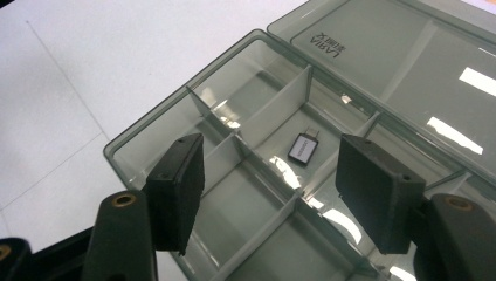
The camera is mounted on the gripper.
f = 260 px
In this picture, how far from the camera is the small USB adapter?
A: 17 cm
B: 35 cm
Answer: A
